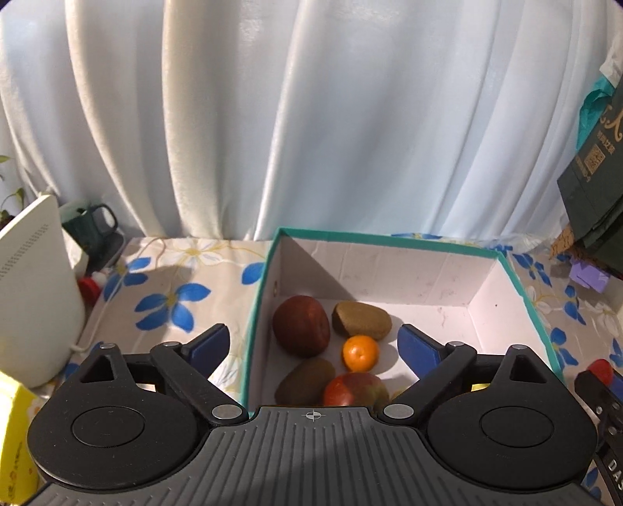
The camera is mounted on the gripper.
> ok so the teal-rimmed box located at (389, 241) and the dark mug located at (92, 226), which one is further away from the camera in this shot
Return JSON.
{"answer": "dark mug"}
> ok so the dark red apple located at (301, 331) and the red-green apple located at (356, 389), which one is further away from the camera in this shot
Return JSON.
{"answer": "dark red apple"}
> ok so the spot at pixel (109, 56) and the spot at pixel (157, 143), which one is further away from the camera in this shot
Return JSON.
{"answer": "spot at pixel (157, 143)"}
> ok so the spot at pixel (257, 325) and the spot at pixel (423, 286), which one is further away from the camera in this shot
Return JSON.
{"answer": "spot at pixel (423, 286)"}
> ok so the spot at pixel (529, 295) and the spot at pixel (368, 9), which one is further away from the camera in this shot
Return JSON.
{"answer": "spot at pixel (529, 295)"}
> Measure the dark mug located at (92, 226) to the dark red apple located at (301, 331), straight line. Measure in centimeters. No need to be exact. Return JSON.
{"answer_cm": 38}
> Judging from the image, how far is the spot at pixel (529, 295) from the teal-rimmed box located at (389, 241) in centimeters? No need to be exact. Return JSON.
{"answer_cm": 33}
